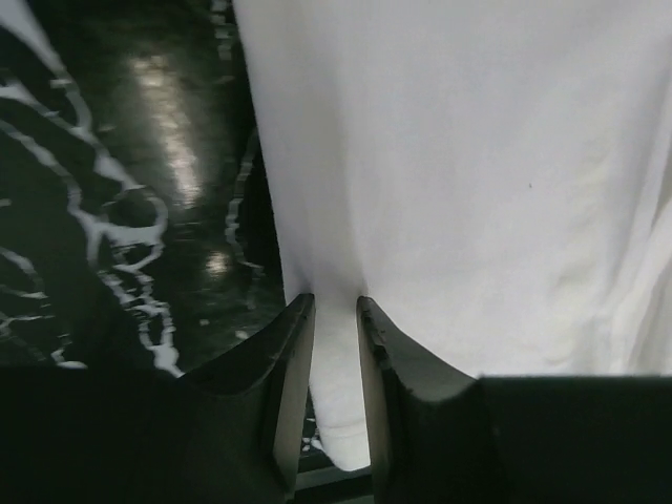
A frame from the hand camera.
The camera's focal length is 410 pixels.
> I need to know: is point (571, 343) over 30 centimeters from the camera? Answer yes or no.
no
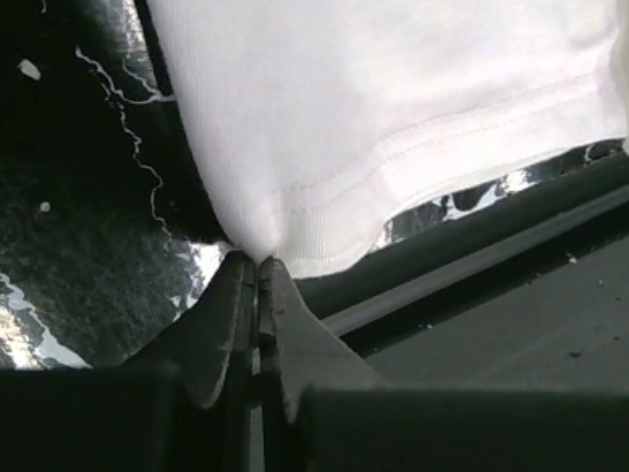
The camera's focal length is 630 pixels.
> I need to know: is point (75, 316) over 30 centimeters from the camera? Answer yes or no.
no
